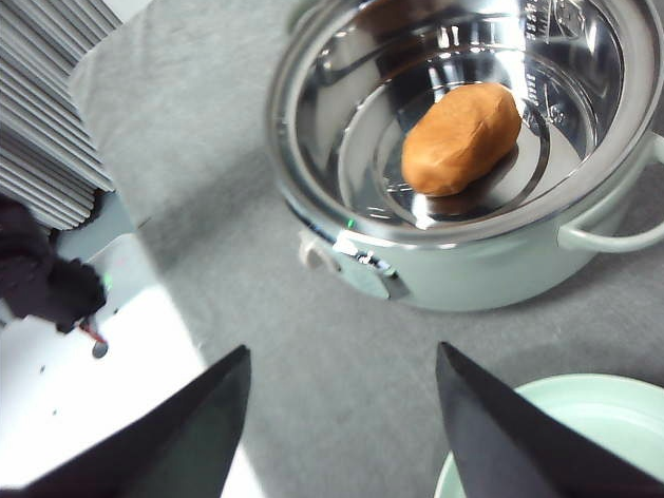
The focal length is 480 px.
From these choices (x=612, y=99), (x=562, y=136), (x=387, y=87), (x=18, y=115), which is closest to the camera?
(x=612, y=99)

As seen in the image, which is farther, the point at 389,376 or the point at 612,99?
the point at 389,376

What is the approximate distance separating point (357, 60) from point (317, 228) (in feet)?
0.540

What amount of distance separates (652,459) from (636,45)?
0.803ft

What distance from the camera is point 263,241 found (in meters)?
0.455

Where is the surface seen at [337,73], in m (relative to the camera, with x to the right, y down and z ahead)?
(0.004, -0.138, 0.374)

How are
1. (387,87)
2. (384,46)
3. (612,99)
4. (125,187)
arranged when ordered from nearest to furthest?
1. (612,99)
2. (384,46)
3. (387,87)
4. (125,187)

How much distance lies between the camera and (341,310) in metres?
0.401

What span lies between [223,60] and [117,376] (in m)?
0.371

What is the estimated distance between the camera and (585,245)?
9.59 inches

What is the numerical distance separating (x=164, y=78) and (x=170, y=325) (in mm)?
323

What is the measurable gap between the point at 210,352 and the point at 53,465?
17.7 centimetres

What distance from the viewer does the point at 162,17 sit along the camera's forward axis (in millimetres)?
650

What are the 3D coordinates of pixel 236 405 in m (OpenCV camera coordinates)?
(-0.022, 0.036, 0.110)

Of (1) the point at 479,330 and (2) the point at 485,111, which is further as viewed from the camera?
(1) the point at 479,330

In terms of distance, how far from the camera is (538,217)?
0.779 feet

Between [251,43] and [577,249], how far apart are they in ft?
1.473

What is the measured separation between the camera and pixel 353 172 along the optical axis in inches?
15.64

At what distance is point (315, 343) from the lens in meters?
0.398

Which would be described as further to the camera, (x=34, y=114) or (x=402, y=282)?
(x=34, y=114)

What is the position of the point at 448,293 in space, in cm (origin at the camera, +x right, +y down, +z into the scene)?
(7.5, 2.9, 30.8)

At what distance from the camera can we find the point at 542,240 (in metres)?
0.250

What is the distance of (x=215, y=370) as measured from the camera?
4.27 inches
